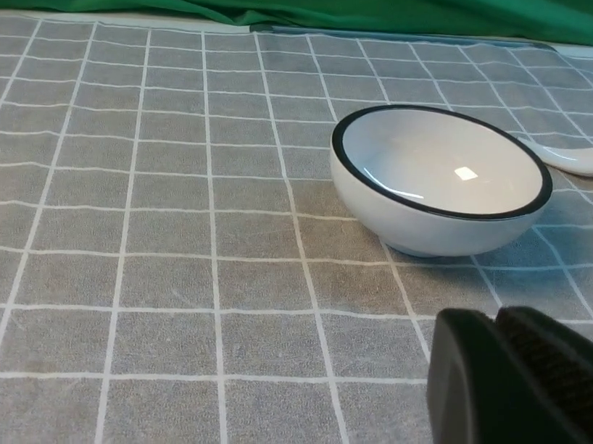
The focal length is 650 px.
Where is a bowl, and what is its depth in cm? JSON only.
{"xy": [442, 184], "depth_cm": 36.9}
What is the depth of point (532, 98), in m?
0.529
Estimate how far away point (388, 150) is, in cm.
37.7
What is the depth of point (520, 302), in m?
0.333
